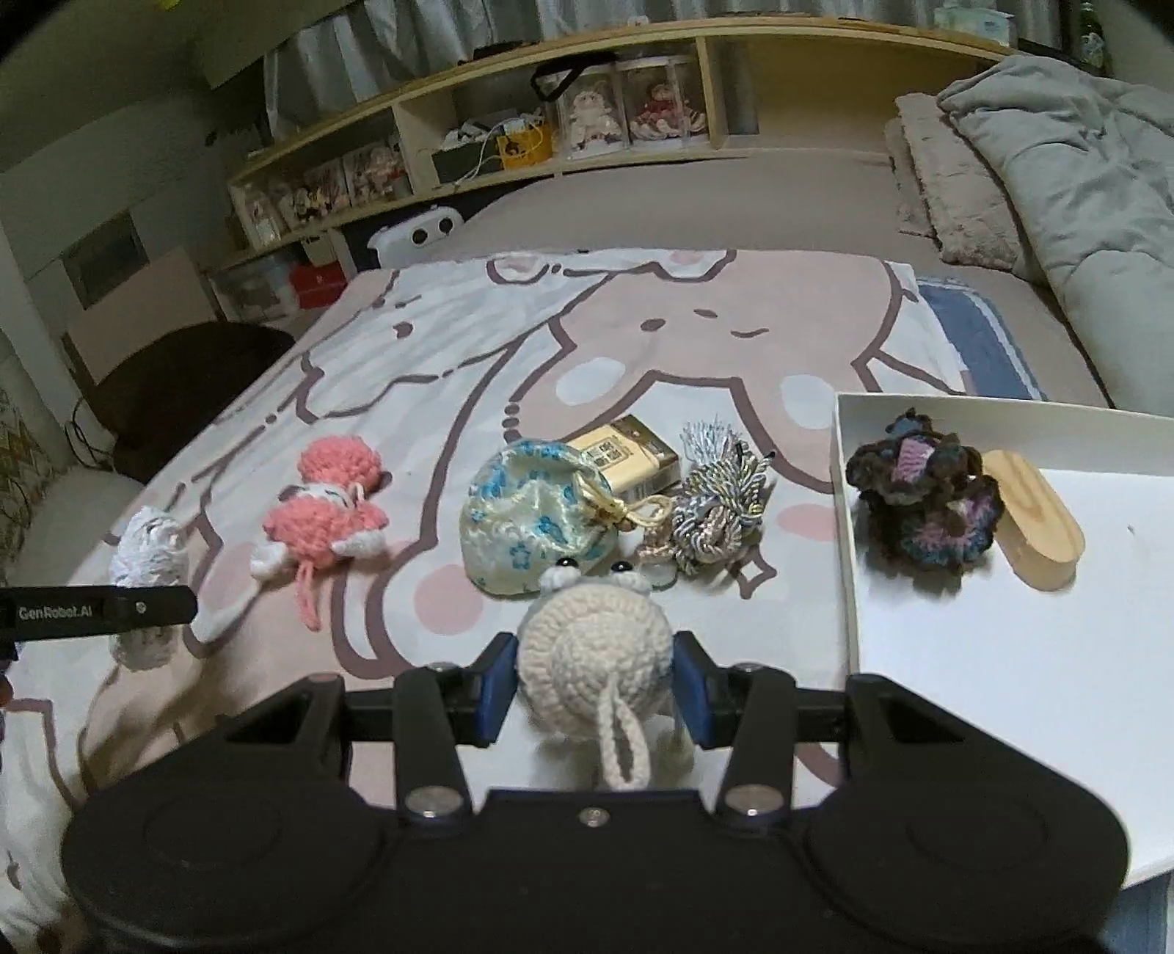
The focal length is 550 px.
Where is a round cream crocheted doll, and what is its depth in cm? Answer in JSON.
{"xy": [593, 641], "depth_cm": 12.4}
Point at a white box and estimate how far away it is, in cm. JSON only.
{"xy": [1037, 687], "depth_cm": 18.7}
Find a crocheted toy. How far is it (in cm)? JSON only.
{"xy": [931, 501], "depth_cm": 22.4}
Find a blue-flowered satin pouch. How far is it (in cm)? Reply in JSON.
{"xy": [527, 514], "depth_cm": 28.9}
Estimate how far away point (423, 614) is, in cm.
28.9
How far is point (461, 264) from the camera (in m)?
0.644
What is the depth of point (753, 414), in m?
0.363
